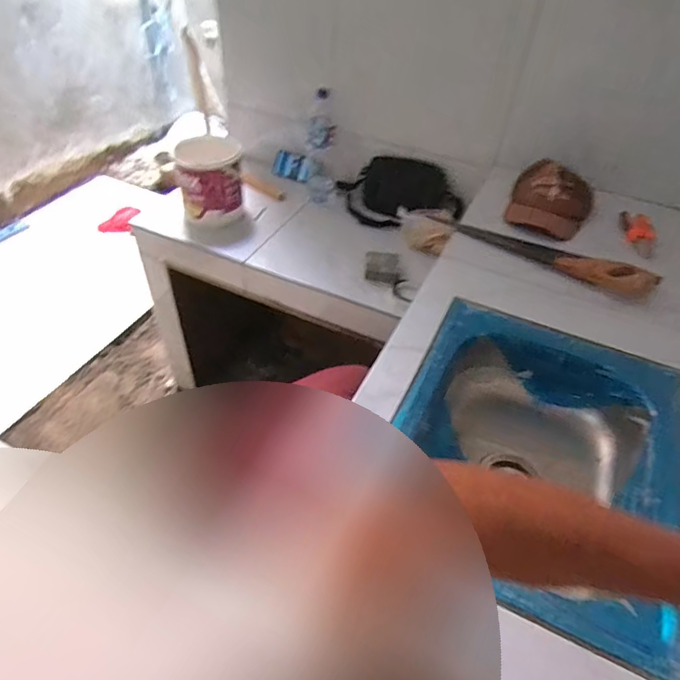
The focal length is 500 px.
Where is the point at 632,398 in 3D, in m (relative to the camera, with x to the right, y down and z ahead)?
(0.479, 0.096, 0.810)

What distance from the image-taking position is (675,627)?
0.540 m

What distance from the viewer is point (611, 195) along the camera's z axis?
4.212ft

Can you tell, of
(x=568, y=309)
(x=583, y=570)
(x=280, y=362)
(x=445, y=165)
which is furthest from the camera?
(x=280, y=362)

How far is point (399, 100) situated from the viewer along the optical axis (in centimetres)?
146.6

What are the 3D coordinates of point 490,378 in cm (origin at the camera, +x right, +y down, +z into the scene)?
(27.8, 7.0, 91.6)

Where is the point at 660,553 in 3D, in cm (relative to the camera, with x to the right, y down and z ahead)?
(19.9, 13.3, 30.8)

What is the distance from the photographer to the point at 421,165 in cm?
152.1

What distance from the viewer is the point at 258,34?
153.5 centimetres

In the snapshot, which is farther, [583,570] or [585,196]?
[585,196]

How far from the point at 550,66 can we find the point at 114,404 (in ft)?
6.038

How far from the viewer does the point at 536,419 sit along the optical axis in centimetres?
90.5

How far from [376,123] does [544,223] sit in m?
0.659

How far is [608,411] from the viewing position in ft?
2.782

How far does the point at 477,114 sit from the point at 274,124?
67.8 centimetres

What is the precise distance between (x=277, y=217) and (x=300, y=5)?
648 mm

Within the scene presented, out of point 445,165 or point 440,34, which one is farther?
point 445,165

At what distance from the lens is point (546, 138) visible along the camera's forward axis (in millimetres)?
1352

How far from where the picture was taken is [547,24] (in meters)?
1.224

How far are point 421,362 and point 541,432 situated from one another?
0.907 feet

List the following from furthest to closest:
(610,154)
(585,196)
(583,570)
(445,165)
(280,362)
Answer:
(280,362)
(445,165)
(610,154)
(585,196)
(583,570)

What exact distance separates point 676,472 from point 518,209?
67.8cm
